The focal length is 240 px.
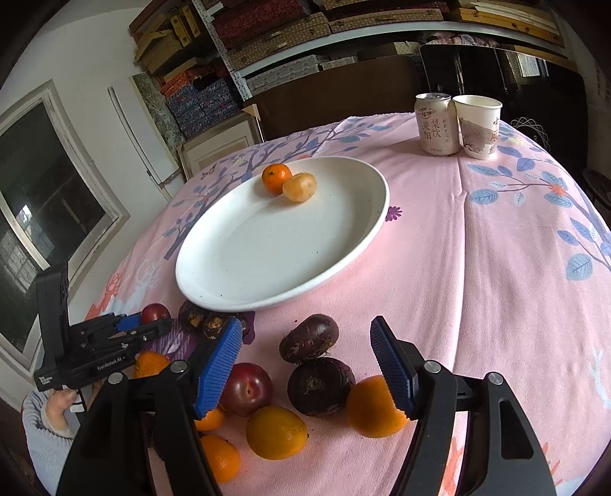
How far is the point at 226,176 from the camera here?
1.660 ft

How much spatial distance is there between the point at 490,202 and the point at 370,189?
137mm

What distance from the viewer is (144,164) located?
44.47 inches

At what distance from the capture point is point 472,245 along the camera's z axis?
169mm

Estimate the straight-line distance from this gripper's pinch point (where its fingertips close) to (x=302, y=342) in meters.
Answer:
0.014

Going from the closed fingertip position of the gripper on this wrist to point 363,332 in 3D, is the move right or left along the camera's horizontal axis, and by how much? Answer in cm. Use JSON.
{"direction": "right", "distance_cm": 4.0}

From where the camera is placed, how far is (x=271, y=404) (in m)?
0.146

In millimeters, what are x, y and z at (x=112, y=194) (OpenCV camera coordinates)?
(-1139, -387, 979)

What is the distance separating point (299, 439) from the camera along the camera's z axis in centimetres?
10.4

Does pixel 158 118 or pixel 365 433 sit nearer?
pixel 365 433

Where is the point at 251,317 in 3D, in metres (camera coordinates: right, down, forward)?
(-0.052, 0.053, 0.209)

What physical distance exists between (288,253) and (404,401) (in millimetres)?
190

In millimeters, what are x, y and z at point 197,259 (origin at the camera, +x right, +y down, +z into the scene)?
(-138, -1, 273)

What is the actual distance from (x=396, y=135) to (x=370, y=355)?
385mm

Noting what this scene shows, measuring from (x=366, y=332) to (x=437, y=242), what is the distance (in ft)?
0.344

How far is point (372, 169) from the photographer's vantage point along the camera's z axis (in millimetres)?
245

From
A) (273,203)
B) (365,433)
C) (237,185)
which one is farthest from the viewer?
(237,185)

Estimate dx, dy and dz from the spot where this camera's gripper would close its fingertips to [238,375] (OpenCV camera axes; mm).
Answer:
(-46, 38, 6)

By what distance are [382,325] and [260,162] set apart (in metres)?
0.488

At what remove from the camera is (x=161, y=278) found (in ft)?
1.054

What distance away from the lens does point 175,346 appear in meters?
0.215

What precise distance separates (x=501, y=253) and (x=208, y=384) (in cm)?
22.1

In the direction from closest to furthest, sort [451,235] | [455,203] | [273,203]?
[451,235], [455,203], [273,203]

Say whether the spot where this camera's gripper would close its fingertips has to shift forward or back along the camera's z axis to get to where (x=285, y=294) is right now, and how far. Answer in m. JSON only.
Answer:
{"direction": "forward", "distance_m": 0.030}

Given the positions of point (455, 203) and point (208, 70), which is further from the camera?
point (208, 70)

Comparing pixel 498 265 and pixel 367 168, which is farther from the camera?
pixel 367 168

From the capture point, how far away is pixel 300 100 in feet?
3.186
